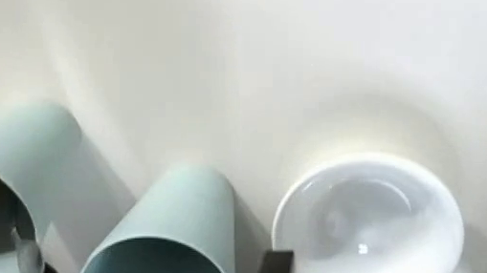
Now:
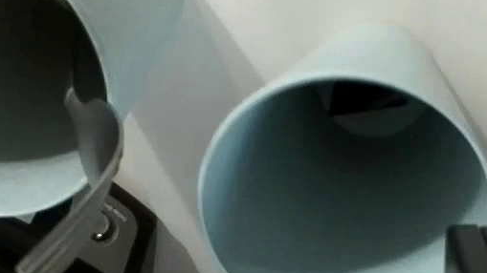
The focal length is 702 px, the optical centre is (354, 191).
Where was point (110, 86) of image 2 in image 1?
[36, 232]
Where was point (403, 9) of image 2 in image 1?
[219, 155]
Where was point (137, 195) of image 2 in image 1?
[43, 256]
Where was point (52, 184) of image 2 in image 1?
out of view
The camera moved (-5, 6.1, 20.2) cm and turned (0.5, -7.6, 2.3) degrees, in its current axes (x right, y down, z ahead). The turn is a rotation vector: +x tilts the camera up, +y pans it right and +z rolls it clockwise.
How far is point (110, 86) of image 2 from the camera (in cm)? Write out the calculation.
Match in image 1: (36, 232)
Lens distortion: small
Without the rotation = (36, 232) rotated by (-0.5, 7.6, -2.3) degrees = (144, 246)
Shift in y = 246 - 86 = 160 px
Pixels from centre = 246 - 191 = 55 px
Depth = (focal length * move down - pixels from centre * move ahead) / shift = (702 * 6.1 - 55 * 20.2) / 160 = (4282.2 - 1111) / 160 = 3171.2 / 160 = 19.8 cm
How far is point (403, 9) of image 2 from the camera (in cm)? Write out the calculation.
Match in image 1: (219, 155)
Lens distortion: small
Without the rotation = (219, 155) rotated by (-0.5, 7.6, -2.3) degrees = (313, 165)
Shift in y = 165 - 9 = 156 px
Pixels from centre = 165 - 191 = -26 px
Depth = (focal length * move down - pixels from centre * move ahead) / shift = (702 * 6.1 - (-26) * 20.2) / 156 = (4282.2 - (-525.2)) / 156 = 4807.4 / 156 = 30.8 cm
